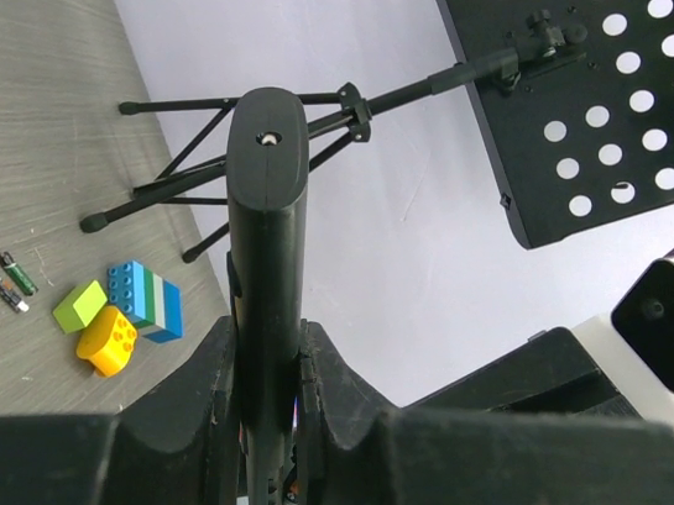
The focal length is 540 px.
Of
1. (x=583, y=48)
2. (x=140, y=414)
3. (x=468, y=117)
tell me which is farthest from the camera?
(x=468, y=117)

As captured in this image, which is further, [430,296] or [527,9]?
[430,296]

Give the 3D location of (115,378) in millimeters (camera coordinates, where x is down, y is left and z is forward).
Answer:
(128, 225, 518)

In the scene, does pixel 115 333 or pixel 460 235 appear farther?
pixel 460 235

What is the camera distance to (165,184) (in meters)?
0.623

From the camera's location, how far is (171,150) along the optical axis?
2.712 ft

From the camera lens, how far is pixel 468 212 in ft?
2.760

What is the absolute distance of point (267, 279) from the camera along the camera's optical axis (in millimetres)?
93

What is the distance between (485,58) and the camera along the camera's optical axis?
23.22 inches

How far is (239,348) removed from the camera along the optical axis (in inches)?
4.28

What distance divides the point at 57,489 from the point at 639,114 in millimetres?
677

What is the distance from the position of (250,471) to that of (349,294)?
73.6cm

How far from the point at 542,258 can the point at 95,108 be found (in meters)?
0.673

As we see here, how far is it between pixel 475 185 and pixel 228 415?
0.786m

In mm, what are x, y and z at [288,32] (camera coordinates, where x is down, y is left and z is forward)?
(-328, 74, 797)

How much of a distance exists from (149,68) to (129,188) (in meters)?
0.259

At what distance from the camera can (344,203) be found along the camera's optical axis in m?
0.847

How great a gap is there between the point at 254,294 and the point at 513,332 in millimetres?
846

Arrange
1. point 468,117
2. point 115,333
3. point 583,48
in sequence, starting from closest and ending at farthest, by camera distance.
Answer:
point 115,333 < point 583,48 < point 468,117

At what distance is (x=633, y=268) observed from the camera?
84.6 centimetres

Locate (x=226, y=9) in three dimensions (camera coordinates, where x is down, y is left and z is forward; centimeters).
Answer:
(-36.7, 16.7, 79.3)

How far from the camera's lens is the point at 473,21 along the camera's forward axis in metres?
0.625

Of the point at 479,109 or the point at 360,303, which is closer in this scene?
the point at 479,109
